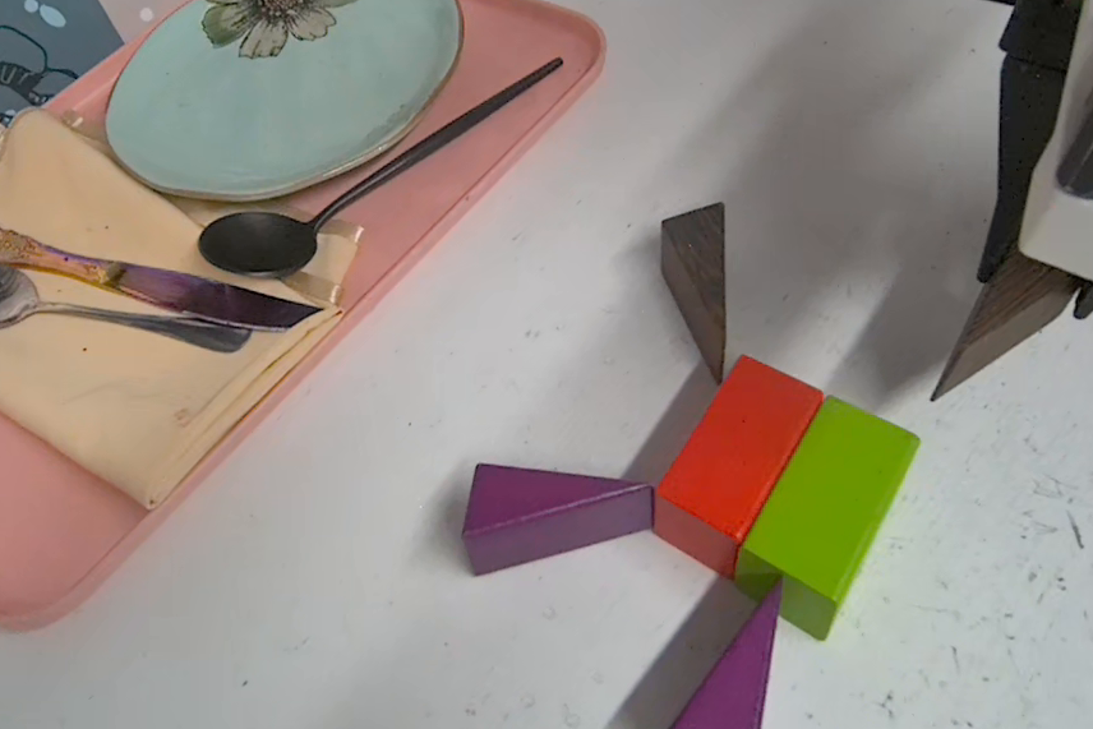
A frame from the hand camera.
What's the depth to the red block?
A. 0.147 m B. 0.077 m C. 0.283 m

C

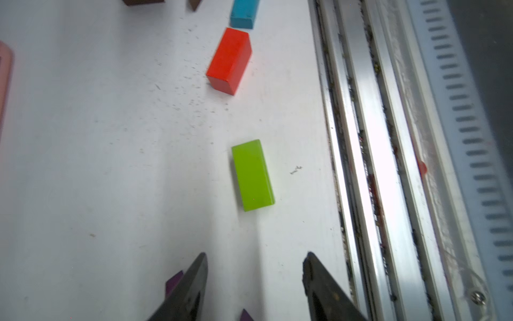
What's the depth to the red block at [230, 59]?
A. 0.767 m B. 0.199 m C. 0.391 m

B

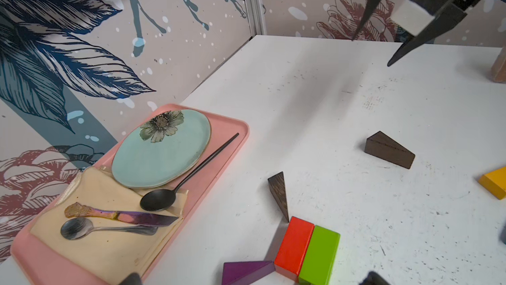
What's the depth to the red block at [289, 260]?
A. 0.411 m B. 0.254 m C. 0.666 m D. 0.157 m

B

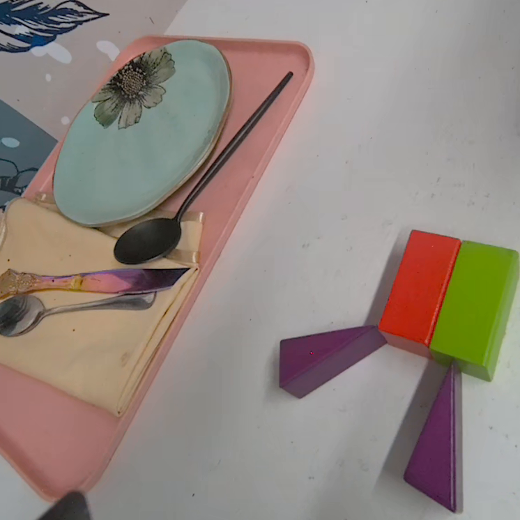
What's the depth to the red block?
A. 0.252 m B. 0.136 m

A

